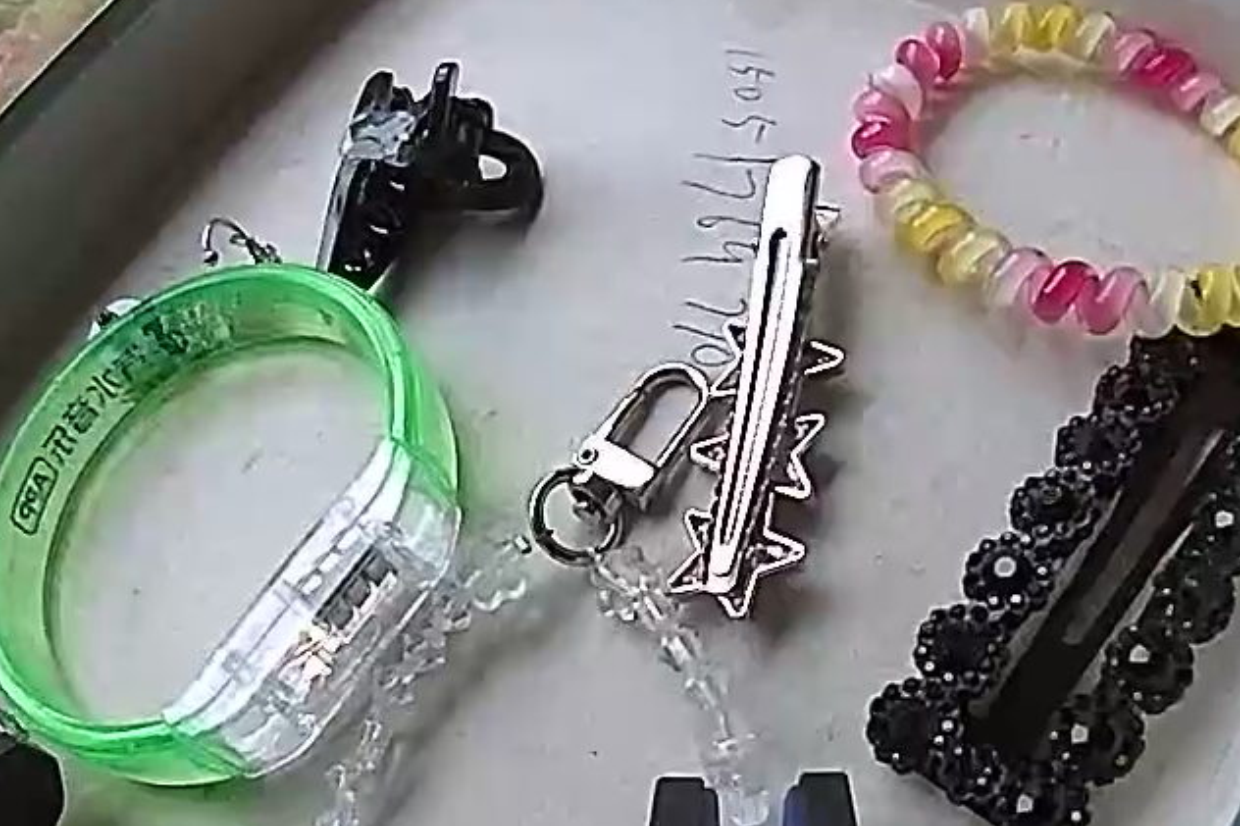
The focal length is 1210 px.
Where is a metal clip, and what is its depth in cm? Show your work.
Position in the image: (611, 479)
Endpoints: (542, 552), (705, 379)
Size in the image = √((705 − 542)² + (552 − 379)²) = 238 px
Real size ≈ 3.2 cm
Distance from the camera = focal length × real size / size in the image = 1210 × 3.2 / 238 = 16.3 cm
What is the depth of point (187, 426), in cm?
17.4
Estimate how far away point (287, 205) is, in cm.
19.3
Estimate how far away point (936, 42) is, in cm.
17.6
